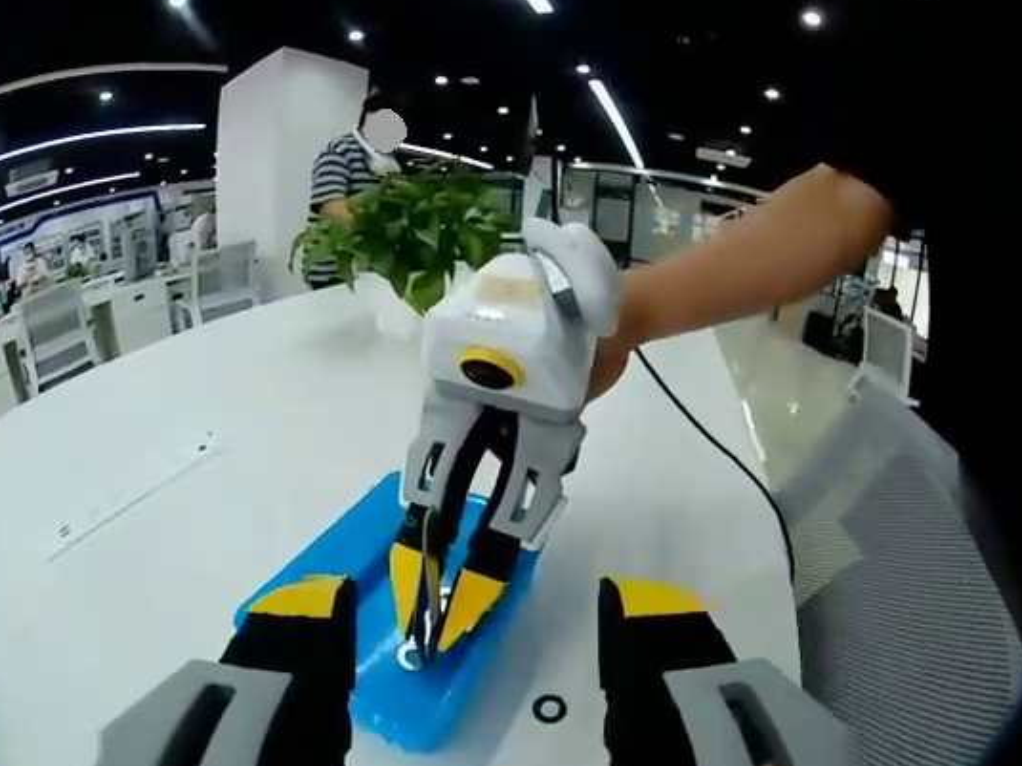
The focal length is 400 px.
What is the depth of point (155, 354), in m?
0.68
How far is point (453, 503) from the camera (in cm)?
20.2
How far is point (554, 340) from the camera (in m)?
0.15
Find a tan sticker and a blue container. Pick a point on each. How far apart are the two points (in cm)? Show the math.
Tan sticker: at (497, 291), depth: about 15.3 cm
Blue container: at (413, 707), depth: about 17.1 cm
Gap in the image plane: about 21.5 cm
Depth gap = 17.1 - 15.3 = 1.8 cm
Straight-line distance = sqrt(gap in the image plane^2 + depth gap^2) = sqrt(21.5^2 + 1.8^2) = 21.6 cm
